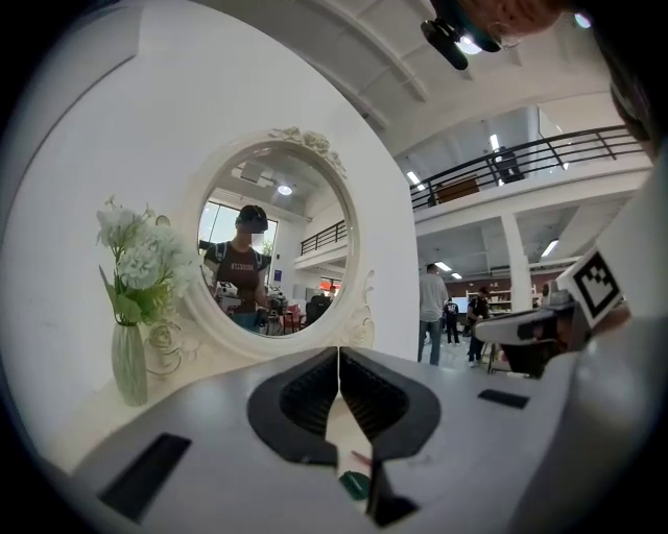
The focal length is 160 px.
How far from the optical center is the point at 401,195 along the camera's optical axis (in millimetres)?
977

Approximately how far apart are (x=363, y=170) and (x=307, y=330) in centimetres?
69.7

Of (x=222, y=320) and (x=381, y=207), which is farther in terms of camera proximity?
(x=381, y=207)

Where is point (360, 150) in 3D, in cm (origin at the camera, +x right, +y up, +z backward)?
(12.3, 59.6, -68.3)

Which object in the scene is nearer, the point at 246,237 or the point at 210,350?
the point at 210,350

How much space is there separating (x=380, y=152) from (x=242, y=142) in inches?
35.51

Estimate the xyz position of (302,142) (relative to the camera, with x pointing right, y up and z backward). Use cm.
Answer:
(-11.0, 40.9, -42.5)

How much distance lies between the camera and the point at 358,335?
0.463 meters

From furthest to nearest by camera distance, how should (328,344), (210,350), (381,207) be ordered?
(381,207) → (328,344) → (210,350)

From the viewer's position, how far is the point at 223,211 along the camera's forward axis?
31.4 cm

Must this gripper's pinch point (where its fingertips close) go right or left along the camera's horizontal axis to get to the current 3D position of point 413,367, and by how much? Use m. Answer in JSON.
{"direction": "right", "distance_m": 0.032}

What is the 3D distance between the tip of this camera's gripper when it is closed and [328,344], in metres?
0.331

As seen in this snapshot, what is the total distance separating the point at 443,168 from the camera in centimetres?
383.9

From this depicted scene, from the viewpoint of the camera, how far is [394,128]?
11.258 feet

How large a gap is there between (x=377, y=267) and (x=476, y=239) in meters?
3.662

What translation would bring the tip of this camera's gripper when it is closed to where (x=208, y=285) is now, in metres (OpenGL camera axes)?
(-0.271, 0.018, -0.160)

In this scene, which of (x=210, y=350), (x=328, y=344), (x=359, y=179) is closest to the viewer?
(x=210, y=350)

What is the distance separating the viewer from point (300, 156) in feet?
1.497

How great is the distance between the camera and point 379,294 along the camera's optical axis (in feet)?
1.931

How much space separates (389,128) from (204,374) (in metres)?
5.682

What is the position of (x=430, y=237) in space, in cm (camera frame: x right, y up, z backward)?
(190.7, 62.7, -287.9)

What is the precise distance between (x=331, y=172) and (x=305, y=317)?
493mm

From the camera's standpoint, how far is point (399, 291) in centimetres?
72.7

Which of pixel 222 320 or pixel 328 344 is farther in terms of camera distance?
pixel 328 344

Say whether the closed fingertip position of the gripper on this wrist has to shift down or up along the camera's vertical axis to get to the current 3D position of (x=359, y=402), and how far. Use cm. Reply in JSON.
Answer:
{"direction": "down", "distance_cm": 2.6}

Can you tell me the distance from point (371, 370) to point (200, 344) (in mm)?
337

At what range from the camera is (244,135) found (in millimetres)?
310
